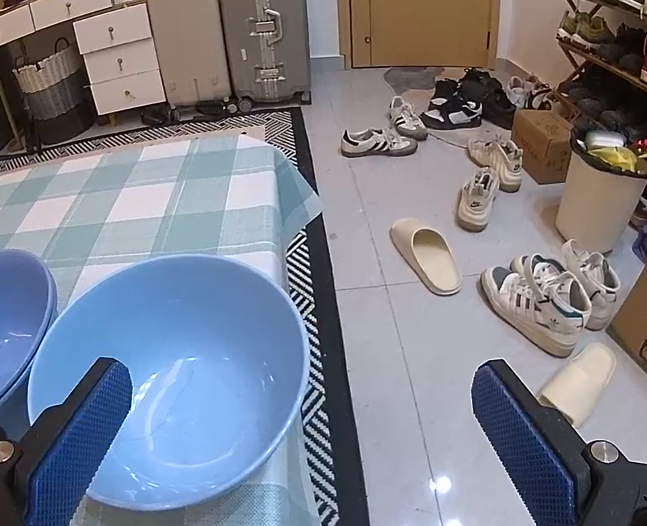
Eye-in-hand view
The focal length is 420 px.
Can you see whether point (48, 319) or point (440, 322) is farther from the camera?
Answer: Point (440, 322).
Which sits closer to the camera, point (468, 200) or point (551, 288), in this frame?
Answer: Point (551, 288).
Looking at this photo, is point (585, 278) or point (189, 227) farther from where the picture was taken?
Answer: Point (585, 278).
Between point (189, 227) and point (547, 334), how far is it?
Answer: 0.730 meters.
Looking at this photo, what's the depth of point (547, 334)?
Answer: 0.776 meters.
dist point (585, 278) to point (551, 288)?
Answer: 0.102 meters.
